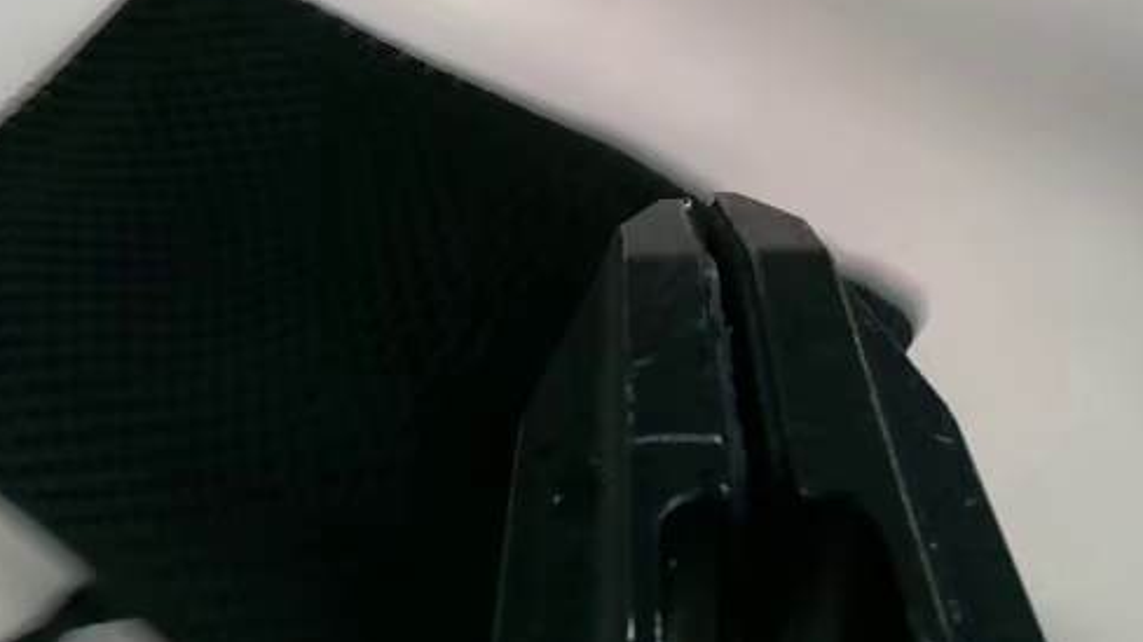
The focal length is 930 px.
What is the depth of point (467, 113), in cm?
13.7
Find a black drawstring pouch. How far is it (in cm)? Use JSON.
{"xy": [233, 305], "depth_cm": 12.3}
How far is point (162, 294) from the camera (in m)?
0.13
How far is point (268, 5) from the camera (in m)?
0.16
